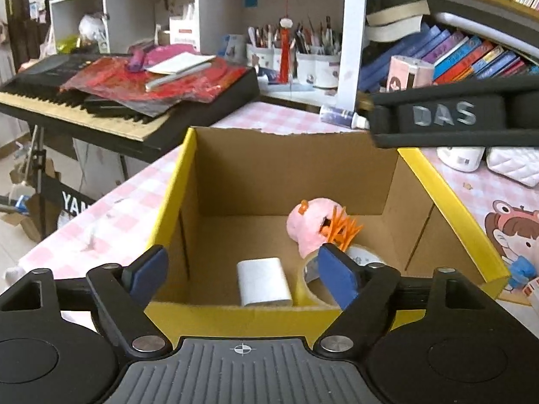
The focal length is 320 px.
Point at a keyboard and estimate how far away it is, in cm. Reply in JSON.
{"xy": [92, 118], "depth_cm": 62.4}
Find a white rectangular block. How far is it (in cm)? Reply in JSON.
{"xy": [263, 282], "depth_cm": 27.0}
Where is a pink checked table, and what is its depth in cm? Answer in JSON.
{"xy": [105, 224], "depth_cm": 36.9}
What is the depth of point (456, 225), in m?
0.218
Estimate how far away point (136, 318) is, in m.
0.069
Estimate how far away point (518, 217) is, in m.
0.369
